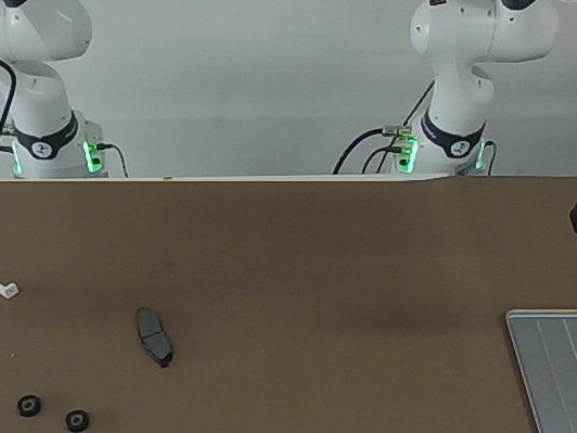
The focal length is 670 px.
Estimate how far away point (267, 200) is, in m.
1.22
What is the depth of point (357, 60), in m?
1.77
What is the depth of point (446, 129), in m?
1.30
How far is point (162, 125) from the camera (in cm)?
192.6
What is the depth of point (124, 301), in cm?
107.7
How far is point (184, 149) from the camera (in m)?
1.99
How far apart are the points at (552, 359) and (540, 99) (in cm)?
117.1
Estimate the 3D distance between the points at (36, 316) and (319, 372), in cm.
45.4
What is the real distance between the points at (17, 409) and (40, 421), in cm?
4.1
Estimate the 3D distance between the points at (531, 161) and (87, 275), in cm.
157.2
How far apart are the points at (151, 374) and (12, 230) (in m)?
0.40
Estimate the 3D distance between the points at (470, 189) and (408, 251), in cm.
19.9
